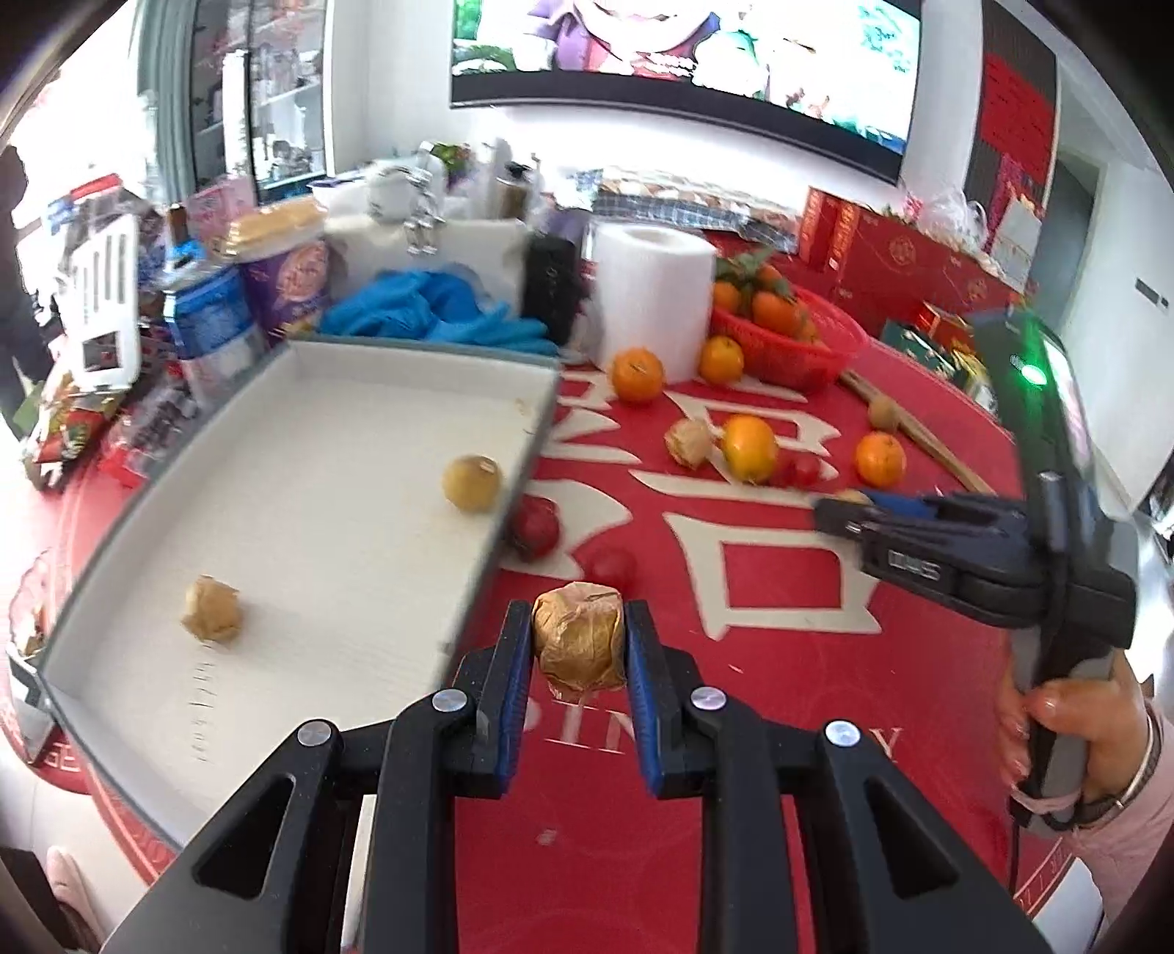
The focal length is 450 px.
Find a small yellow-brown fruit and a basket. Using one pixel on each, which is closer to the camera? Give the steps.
Small yellow-brown fruit: at (470, 481), depth ≈ 20.2 cm
Basket: at (776, 359), depth ≈ 29.7 cm
Comparison: 20.2 < 29.7
Closer: small yellow-brown fruit
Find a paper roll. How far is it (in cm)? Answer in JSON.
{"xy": [654, 276], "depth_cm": 25.1}
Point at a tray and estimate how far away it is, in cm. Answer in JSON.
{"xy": [307, 498], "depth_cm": 20.9}
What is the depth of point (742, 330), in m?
0.286
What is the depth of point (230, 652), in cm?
14.6
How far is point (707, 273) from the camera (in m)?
0.263
